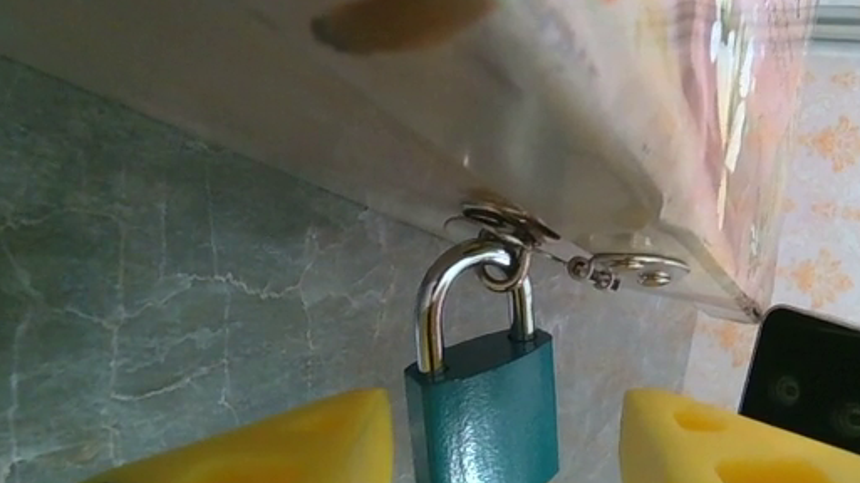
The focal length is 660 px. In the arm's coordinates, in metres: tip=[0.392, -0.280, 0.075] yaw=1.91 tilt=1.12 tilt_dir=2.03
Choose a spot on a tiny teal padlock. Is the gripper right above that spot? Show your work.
Tiny teal padlock: pixel (481, 403)
Where the gripper would land: (476, 408)
Error right in the image ≈ 0.001 m
Error up in the image ≈ 0.001 m
Image right, in the arm's axes = (cos(yaw), sin(yaw)) = (cos(1.91), sin(1.91)) = (-0.333, 0.943)
Image up, in the arm's axes = (-sin(yaw), cos(yaw)) = (-0.943, -0.333)
Move = error right · image right + error up · image up = 0.001 · (-0.333, 0.943) + 0.001 · (-0.943, -0.333) = (-0.001, 0.001) m
Goal = tip + move = (0.392, -0.280) + (-0.001, 0.001) = (0.391, -0.279) m
Length of the move = √((-0.001)² + 0.001²) = 0.001 m
Lined up (within 0.02 m)? 0.001 < 0.02, so yes
